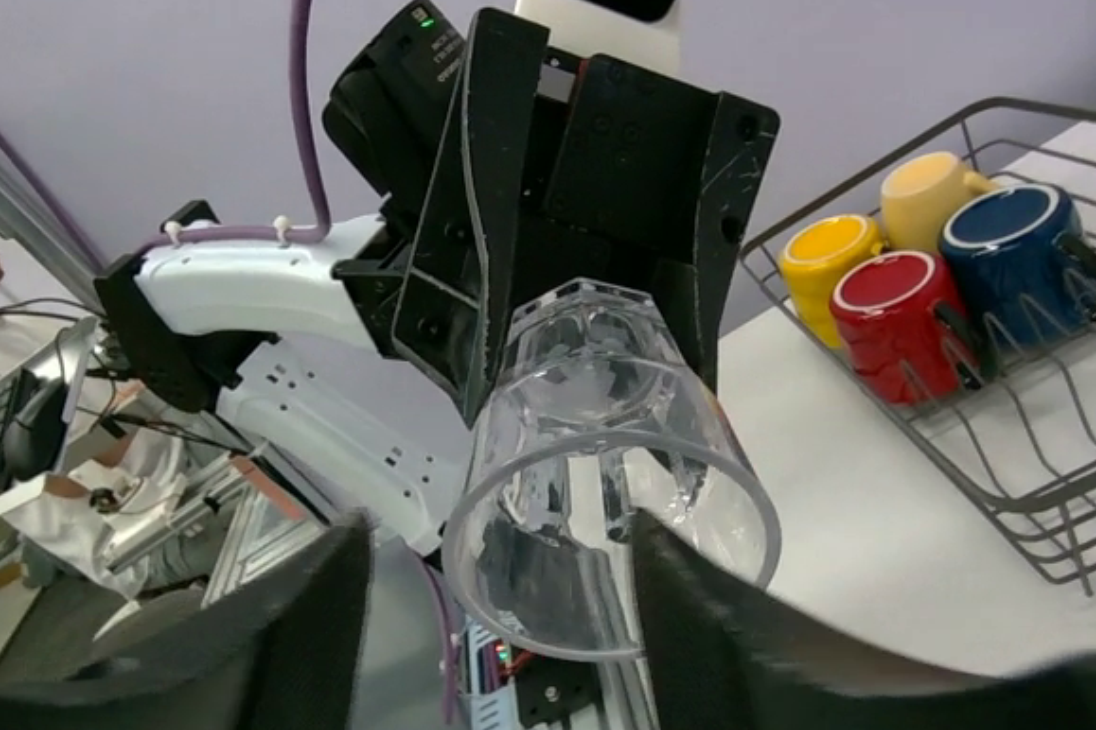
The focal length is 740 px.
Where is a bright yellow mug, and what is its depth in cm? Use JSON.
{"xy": [820, 256], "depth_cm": 60.9}
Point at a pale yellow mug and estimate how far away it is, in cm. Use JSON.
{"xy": [930, 186], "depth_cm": 56.4}
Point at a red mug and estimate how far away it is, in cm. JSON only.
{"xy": [909, 337], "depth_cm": 52.1}
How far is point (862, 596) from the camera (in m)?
0.492
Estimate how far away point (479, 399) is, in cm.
16.3
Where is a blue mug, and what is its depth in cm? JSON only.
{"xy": [1030, 278], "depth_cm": 50.0}
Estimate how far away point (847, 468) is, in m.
0.577
